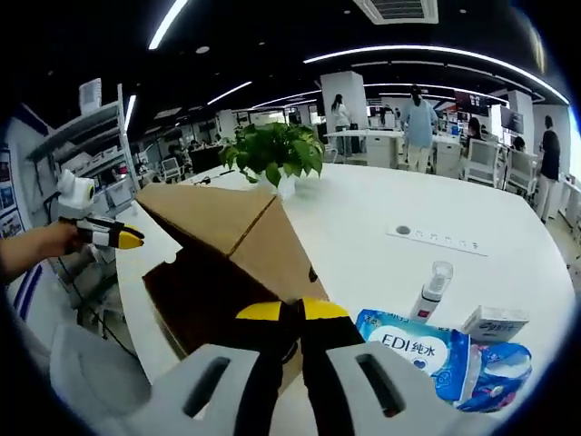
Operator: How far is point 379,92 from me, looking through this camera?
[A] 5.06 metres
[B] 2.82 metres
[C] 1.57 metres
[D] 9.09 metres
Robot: [A]
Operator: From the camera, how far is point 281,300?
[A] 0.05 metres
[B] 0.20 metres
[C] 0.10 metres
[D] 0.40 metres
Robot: [C]
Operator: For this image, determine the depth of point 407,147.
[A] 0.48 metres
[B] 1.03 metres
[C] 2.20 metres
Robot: [C]
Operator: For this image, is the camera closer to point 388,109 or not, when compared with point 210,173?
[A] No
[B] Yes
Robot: [A]
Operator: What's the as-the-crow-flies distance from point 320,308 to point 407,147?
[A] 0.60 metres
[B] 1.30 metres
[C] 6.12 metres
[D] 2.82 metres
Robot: [D]
